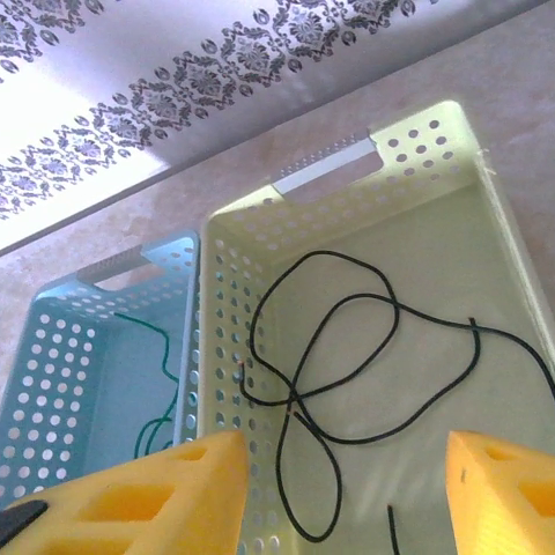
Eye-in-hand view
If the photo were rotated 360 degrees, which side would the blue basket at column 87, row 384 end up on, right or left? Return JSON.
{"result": "left"}

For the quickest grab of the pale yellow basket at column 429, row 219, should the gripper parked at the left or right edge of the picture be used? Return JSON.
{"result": "right"}

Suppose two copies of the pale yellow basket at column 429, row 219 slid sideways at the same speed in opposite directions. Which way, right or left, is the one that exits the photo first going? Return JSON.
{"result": "right"}

